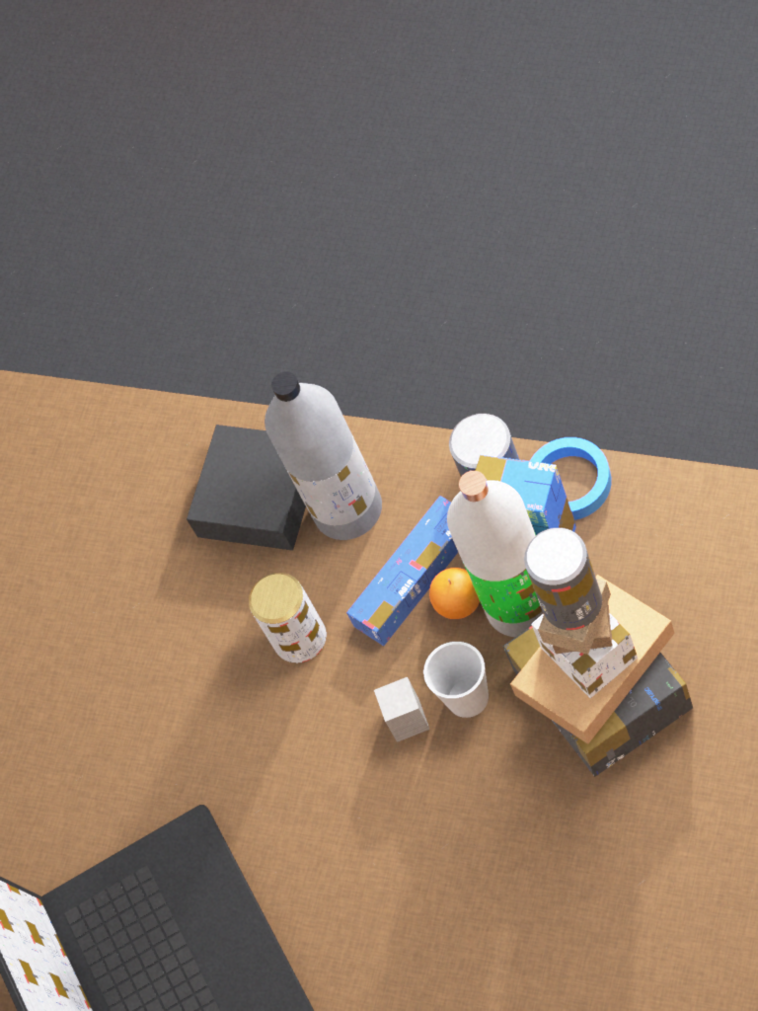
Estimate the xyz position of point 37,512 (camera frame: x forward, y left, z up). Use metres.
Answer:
(3.255, 0.434, -0.009)

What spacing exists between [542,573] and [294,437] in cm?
40.9

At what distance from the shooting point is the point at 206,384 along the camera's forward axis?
4.364 metres

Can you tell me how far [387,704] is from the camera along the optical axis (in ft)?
9.685

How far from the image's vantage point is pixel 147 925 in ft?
9.669

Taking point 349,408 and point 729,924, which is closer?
point 729,924

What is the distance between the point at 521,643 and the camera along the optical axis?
9.650 ft

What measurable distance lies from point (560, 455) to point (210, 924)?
70.7cm

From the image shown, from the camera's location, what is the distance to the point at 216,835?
9.779ft

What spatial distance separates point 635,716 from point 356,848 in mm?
360

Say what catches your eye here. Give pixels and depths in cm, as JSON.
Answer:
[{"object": "bottle", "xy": [495, 550], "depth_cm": 282.5}, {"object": "block", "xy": [402, 709], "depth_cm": 294.5}]

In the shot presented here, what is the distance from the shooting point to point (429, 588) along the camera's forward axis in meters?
3.081

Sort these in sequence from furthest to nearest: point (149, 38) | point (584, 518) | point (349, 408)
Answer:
point (149, 38)
point (349, 408)
point (584, 518)

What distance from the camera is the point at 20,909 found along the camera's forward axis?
2.900 meters

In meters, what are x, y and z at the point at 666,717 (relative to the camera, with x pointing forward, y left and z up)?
(2.912, -0.328, -0.241)

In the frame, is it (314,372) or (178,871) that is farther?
(314,372)

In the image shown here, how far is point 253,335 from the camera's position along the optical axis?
14.400 ft

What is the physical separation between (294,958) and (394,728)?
287 millimetres
